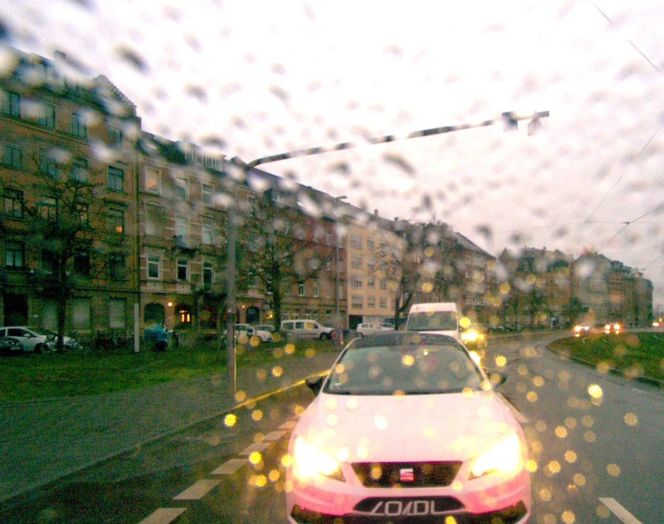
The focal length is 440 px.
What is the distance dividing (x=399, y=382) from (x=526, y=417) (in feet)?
10.0

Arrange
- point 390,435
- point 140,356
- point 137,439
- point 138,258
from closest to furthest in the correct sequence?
point 390,435
point 137,439
point 140,356
point 138,258

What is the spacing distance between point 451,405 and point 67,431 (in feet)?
21.4

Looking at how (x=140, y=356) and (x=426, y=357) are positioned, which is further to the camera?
(x=140, y=356)

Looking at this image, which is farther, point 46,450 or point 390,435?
point 46,450

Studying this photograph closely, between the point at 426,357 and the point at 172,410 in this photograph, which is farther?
the point at 172,410

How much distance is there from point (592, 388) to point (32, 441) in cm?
1081

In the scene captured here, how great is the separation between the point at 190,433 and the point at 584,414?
6.69 meters

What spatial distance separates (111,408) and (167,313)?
108 ft

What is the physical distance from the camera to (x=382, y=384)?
557 centimetres

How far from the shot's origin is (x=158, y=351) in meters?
23.5

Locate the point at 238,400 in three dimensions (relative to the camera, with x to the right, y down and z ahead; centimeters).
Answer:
(-200, 309, 983)

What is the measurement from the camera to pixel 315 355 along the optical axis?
22075mm

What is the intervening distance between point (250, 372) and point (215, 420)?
705 centimetres

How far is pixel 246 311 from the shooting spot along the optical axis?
4625cm

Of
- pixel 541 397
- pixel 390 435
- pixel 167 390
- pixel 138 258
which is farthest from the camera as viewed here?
pixel 138 258

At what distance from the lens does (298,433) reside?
3492mm

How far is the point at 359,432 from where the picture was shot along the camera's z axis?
3111mm

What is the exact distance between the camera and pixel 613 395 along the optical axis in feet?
27.4

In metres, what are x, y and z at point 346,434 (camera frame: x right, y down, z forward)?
(0.12, 1.27, 3.12)

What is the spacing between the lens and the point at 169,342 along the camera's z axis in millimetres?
23143

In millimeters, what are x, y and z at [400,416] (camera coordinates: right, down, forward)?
(557, 1217, 3294)

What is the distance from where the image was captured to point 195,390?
37.1 feet
